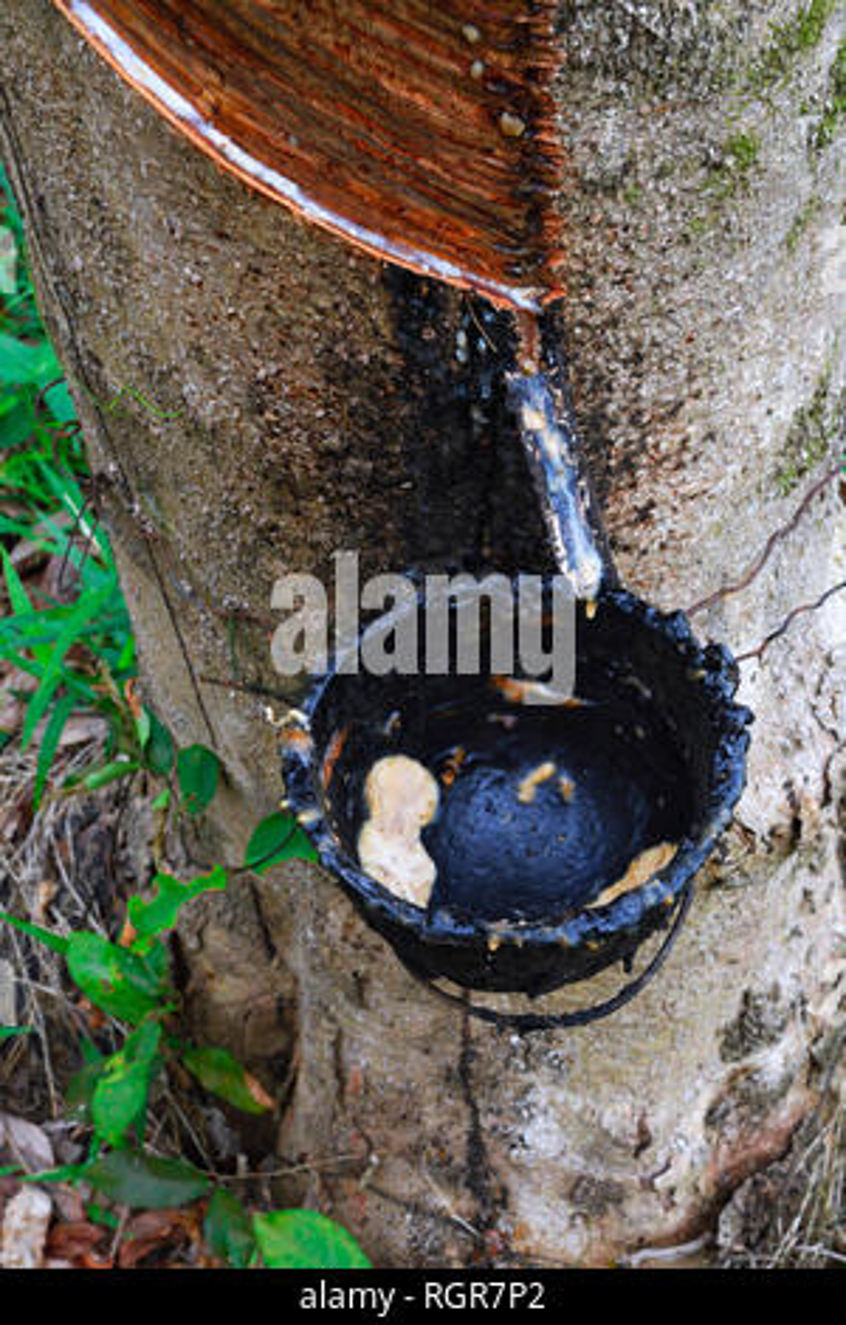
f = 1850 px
(1) Teleop here, how wide is the coagulated latex lump located at (399, 827) so I can set the jaws?
[A] 44 mm
[B] 86 mm
[C] 22 mm
Solution: [C]
(2) How far away does the green foliage located at (305, 1241) sit from the point where this was shot?
[A] 944 mm
[B] 421 mm
[C] 631 mm
[D] 281 mm
Solution: [C]
(3) Not the pixel distance, the real one: how far is the green leaf located at (57, 658) from the green foliage located at (305, 1241)?
[A] 116 mm
[B] 234 mm
Solution: [B]
